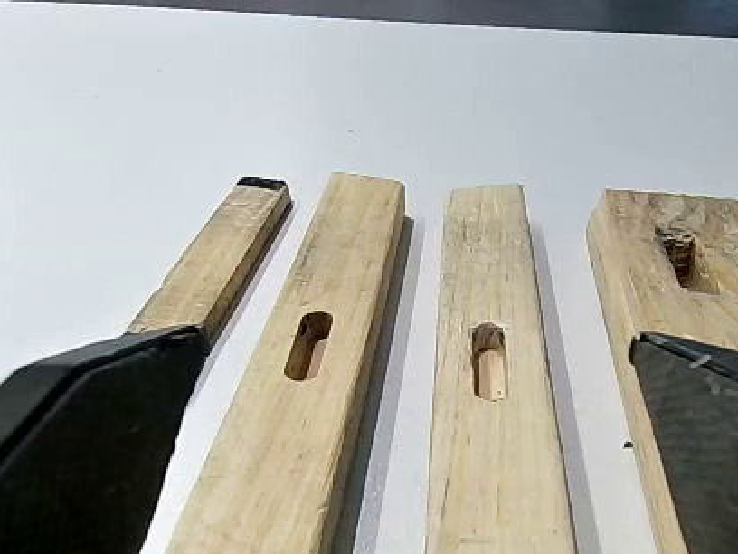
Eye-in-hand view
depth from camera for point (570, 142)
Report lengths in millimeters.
321
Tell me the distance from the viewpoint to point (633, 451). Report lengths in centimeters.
15.8
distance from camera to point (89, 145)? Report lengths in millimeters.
334
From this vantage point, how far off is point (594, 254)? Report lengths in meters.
0.225
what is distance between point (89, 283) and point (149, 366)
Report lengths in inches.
7.0
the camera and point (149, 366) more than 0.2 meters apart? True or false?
False
